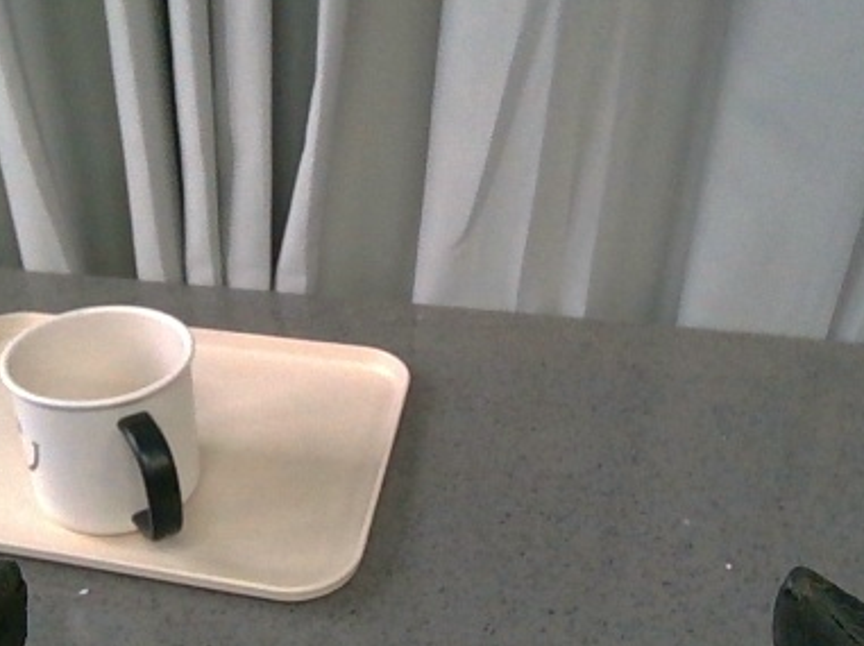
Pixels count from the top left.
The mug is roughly 3.3 in across.
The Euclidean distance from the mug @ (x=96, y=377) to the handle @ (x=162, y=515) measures 4.2 in.
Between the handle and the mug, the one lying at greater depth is the mug.
